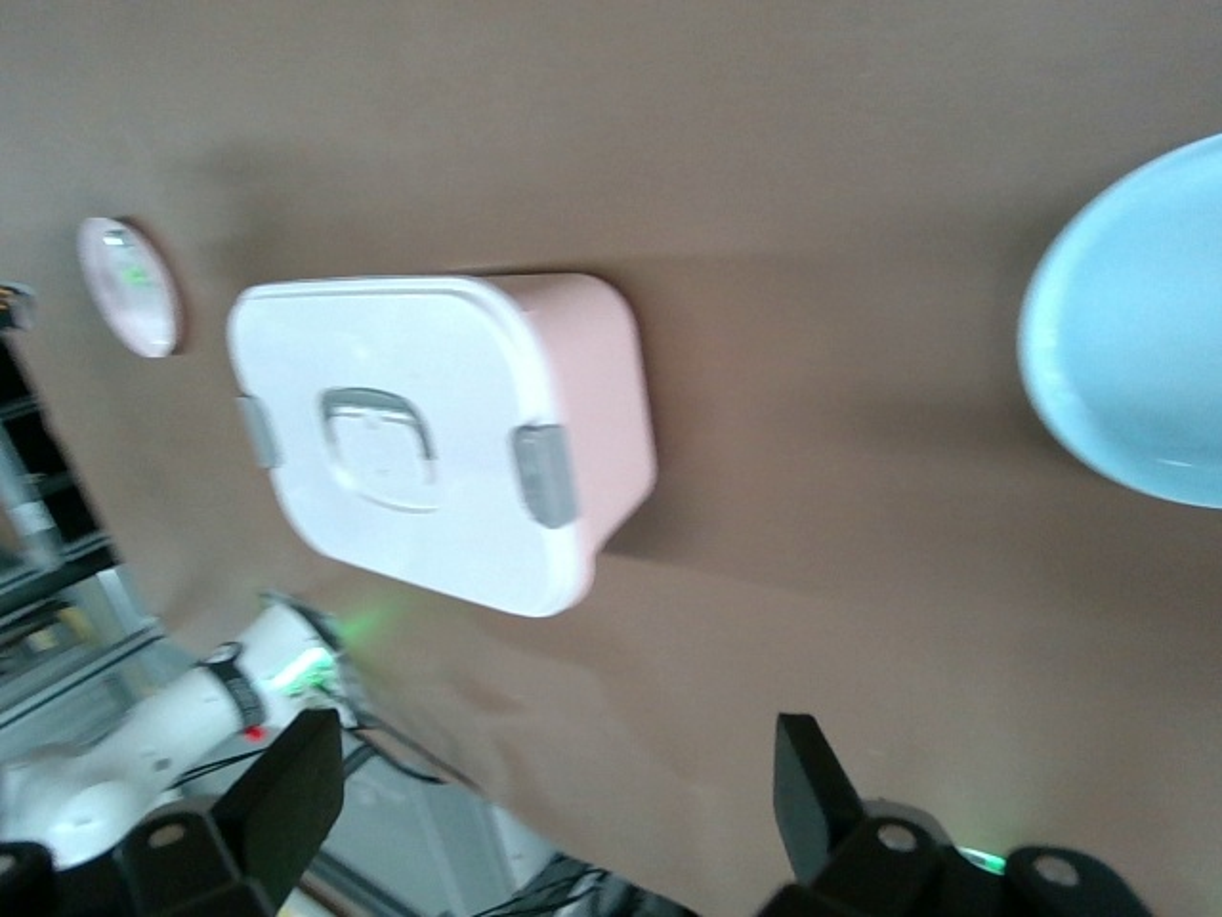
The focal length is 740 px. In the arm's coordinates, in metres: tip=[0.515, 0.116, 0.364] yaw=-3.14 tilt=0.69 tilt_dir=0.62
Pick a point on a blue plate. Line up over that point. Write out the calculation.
Blue plate: at (1121, 310)
Where the gripper would land: (938, 314)
Offset right in the image ≈ 0.089 m
Offset up in the image ≈ 0.019 m
Image right, in the arm's axes = (cos(yaw), sin(yaw)) = (cos(-3.14), sin(-3.14)) = (-1.000, -0.002)
Image up, in the arm's axes = (-sin(yaw), cos(yaw)) = (0.002, -1.000)
Move = offset right × image right + offset up × image up = 0.089 × (-1.000, -0.002) + 0.019 × (0.002, -1.000) = (-0.089, -0.019) m
New position = tip + move = (0.515, 0.116) + (-0.089, -0.019) = (0.426, 0.097) m
Length of the move = √((-0.089)² + (-0.019)²) = 0.091 m
Lined up before moving (within 0.02 m)? 0.091 ≥ 0.02, so no
